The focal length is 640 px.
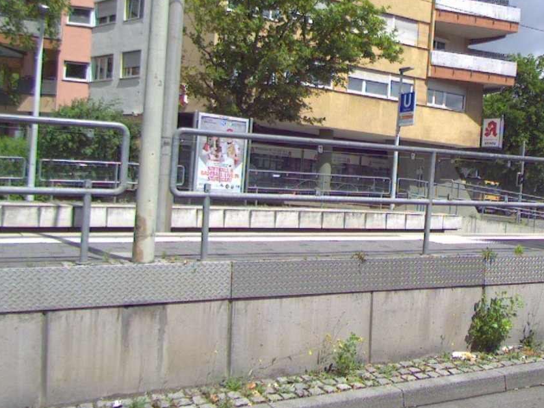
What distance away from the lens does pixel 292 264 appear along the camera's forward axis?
4.79m

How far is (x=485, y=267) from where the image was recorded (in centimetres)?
559

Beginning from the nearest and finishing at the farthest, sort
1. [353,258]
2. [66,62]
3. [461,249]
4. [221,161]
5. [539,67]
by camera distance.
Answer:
[353,258]
[461,249]
[221,161]
[66,62]
[539,67]

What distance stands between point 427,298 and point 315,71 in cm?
1901

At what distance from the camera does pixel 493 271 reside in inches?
222

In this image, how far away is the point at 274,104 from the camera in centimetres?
2499

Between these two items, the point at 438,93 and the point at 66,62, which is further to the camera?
the point at 66,62

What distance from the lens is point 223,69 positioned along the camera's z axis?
23.6m

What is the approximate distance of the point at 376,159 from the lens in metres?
36.0

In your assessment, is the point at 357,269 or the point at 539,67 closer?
the point at 357,269

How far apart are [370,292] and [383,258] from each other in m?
0.28

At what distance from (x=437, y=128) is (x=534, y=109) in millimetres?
10943

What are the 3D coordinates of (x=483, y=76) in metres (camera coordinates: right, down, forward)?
(11.03, -6.37, 32.30)

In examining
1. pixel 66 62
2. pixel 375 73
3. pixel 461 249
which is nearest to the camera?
pixel 461 249

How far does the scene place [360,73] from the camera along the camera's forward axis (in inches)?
1210

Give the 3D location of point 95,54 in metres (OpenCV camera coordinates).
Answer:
(-9.04, -7.49, 34.46)

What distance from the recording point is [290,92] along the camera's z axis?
78.4 feet

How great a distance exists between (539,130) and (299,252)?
37983 mm

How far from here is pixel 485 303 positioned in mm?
5578

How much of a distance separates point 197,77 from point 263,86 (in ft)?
18.6

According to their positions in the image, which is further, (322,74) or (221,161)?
(322,74)

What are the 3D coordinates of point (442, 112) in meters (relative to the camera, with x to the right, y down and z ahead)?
(8.88, -4.62, 32.52)

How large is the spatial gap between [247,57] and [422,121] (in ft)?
37.9
